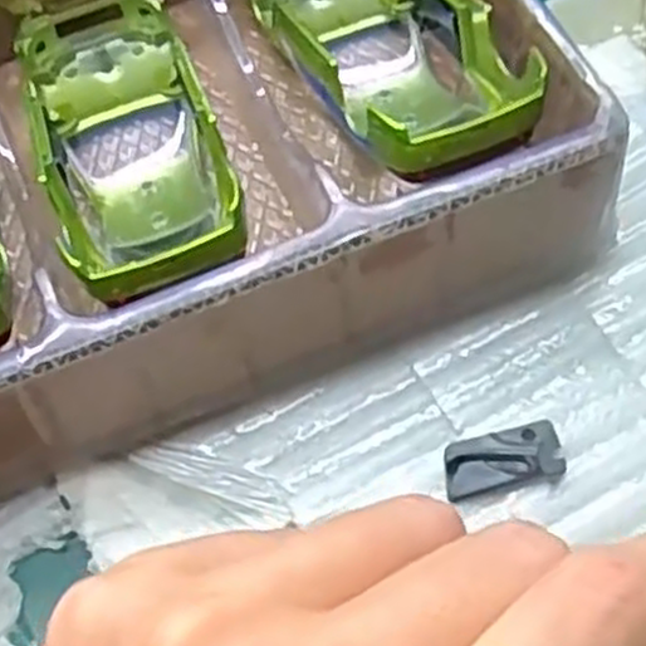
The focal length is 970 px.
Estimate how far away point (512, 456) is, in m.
0.27
